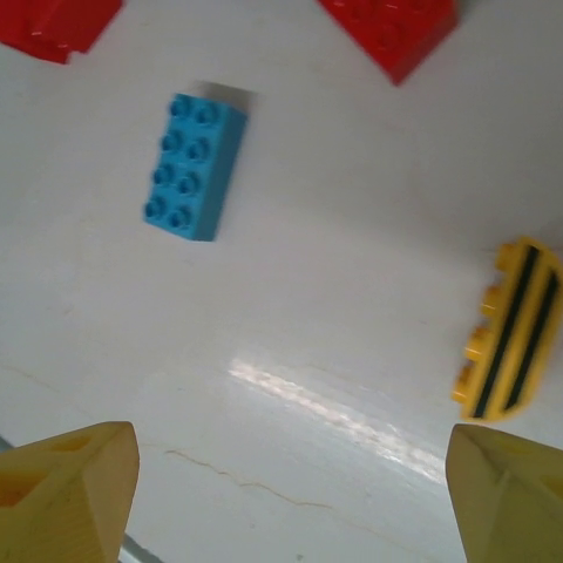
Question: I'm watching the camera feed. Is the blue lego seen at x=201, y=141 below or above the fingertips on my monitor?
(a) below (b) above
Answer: (b)

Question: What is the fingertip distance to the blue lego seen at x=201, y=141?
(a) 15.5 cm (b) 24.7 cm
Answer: (a)

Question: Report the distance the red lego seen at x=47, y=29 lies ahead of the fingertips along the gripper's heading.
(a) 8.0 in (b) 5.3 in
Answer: (a)

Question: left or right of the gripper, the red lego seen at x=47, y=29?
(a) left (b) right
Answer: (a)

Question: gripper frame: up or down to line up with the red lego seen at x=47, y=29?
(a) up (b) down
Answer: (a)

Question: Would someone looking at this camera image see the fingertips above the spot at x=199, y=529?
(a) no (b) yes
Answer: (b)

